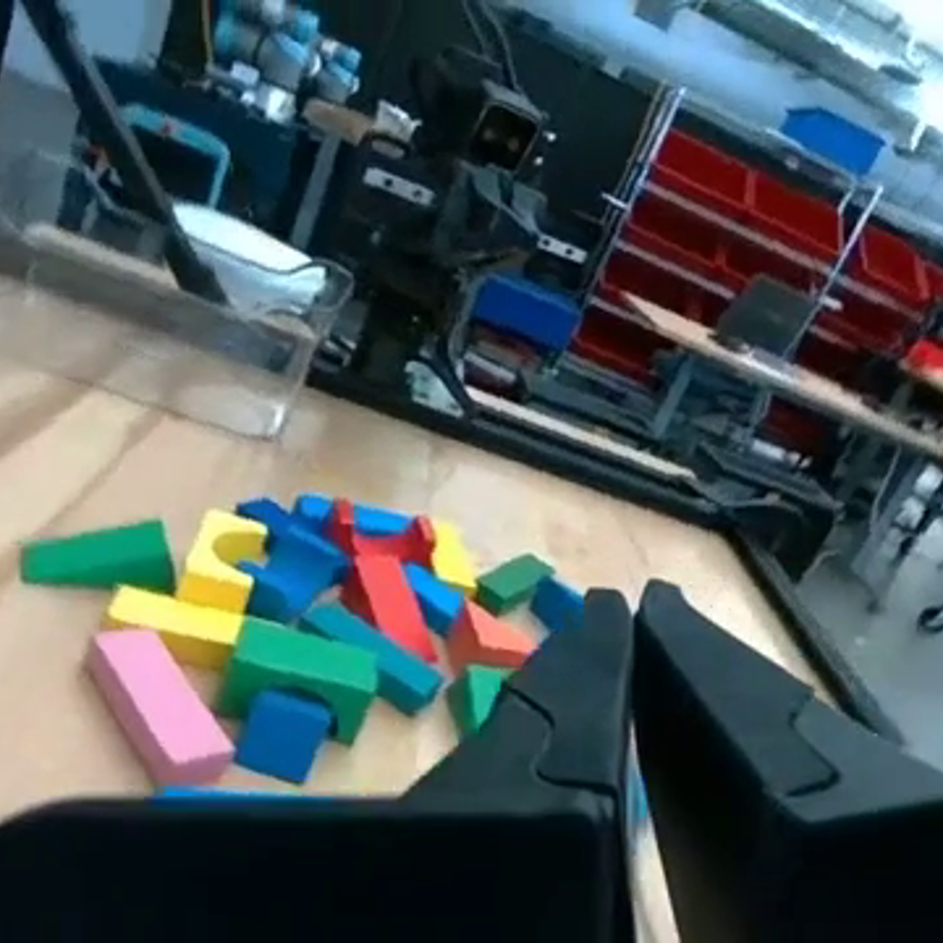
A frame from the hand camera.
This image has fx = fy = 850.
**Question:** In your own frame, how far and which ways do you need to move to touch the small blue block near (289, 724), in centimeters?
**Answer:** left 11.1 centimetres, down 14.7 centimetres, forward 17.4 centimetres

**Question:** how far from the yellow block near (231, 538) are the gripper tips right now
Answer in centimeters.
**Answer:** 34.7 centimetres

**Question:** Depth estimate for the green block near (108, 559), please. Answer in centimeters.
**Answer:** 37.9 centimetres

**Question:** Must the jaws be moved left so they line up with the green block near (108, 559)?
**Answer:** yes

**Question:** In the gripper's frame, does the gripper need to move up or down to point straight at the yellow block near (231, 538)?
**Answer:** down

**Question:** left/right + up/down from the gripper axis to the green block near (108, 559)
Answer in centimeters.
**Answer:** left 20.9 centimetres, down 11.2 centimetres

